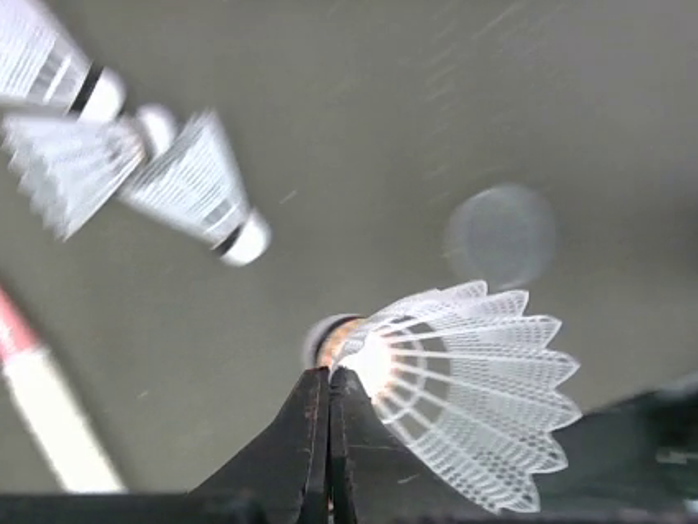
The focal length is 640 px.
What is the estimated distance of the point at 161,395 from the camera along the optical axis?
35.8cm

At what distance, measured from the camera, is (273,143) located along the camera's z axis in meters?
0.384

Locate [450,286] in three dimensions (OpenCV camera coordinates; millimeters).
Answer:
(65, 16, 417)

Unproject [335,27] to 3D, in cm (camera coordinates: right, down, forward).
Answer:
(-0.8, -14.2, 39.9)

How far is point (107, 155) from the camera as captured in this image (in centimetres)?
31.9

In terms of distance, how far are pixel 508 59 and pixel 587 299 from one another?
17.1cm

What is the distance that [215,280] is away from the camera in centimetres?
37.1

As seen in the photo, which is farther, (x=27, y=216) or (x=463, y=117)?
(x=463, y=117)

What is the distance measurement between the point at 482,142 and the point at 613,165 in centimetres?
10.4

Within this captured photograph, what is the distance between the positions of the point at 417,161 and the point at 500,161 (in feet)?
0.193

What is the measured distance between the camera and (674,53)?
1.569 feet

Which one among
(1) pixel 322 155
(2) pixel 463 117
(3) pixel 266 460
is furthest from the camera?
(2) pixel 463 117

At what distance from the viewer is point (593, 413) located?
447mm

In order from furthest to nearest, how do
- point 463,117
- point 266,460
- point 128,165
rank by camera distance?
point 463,117 → point 128,165 → point 266,460

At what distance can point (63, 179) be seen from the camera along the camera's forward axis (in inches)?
11.70

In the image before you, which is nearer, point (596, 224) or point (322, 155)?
point (322, 155)

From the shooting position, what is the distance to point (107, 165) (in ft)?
1.044

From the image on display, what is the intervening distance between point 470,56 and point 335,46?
9.1 cm

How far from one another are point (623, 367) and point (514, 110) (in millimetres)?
195

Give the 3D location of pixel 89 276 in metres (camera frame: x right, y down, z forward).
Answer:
(-0.143, 0.008, 0.349)

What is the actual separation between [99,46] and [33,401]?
0.640 feet

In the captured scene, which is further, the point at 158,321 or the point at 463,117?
the point at 463,117

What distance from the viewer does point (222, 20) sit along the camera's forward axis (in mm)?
377
